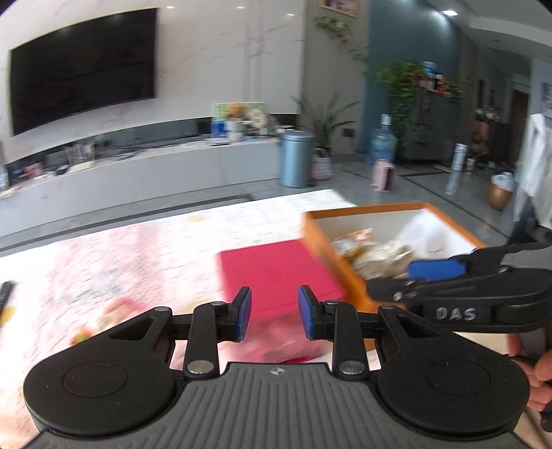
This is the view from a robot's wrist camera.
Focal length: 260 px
hey which is further back, the spot at x=85, y=112 or the red box at x=273, y=269
the spot at x=85, y=112
Would you say the spot at x=130, y=67 or the spot at x=270, y=83 is farther from the camera?
the spot at x=270, y=83
The spot at x=389, y=48 and the spot at x=215, y=193: which of them is farther from the lens?
the spot at x=389, y=48
Give the 3D distance separating the spot at x=270, y=83 and the red box at x=273, y=269.
about 6.4 feet
The spot at x=427, y=58 or the spot at x=131, y=71, farther from camera?
the spot at x=427, y=58
Between the spot at x=215, y=193 and the spot at x=427, y=58, what's the distance?
about 10.0 feet
distance the spot at x=130, y=67 and the spot at x=131, y=71
about 0.1 feet
